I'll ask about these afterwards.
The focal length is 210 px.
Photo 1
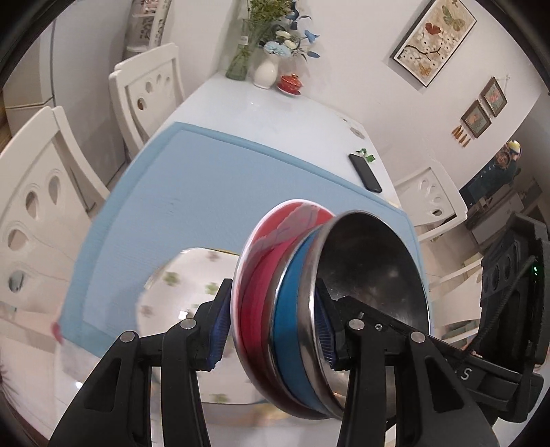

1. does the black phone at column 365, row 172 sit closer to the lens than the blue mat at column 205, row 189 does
No
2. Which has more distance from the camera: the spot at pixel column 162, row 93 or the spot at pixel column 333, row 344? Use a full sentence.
From the camera's viewpoint, the farther of the spot at pixel column 333, row 344 and the spot at pixel column 162, row 93 is the spot at pixel column 162, row 93.
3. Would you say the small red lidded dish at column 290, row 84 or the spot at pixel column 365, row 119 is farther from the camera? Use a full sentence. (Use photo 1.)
Checking the small red lidded dish at column 290, row 84 against the spot at pixel column 365, row 119, the farther from the camera turns out to be the spot at pixel column 365, row 119.
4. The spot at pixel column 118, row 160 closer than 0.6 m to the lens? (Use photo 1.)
No
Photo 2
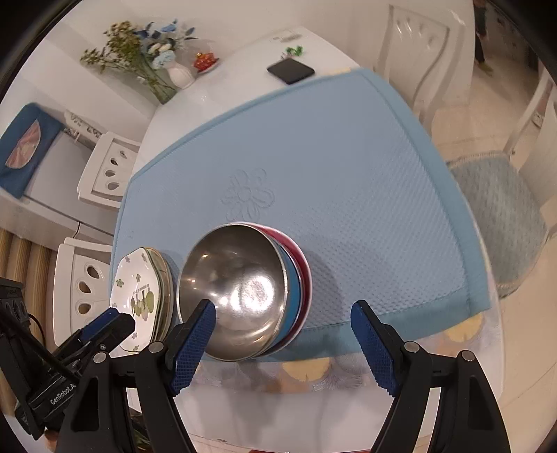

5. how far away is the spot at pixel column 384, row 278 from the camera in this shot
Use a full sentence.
The spot at pixel column 384, row 278 is at a depth of 0.211 m.
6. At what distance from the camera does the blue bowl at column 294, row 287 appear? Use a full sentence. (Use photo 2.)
The depth at the blue bowl at column 294, row 287 is 0.155 m.
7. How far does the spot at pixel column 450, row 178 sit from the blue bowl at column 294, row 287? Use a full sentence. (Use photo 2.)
In the real scene, the blue bowl at column 294, row 287 and the spot at pixel column 450, row 178 are separated by 0.245 m, point to point.
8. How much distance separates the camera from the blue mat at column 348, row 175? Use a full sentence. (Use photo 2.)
In camera coordinates, the blue mat at column 348, row 175 has a depth of 0.263 m.
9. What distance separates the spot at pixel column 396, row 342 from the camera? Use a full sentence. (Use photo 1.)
Along the camera's viewing axis, the spot at pixel column 396, row 342 is 0.066 m out.
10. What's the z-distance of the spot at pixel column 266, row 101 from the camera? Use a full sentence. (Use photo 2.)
Measured from the camera, the spot at pixel column 266, row 101 is 0.377 m away.
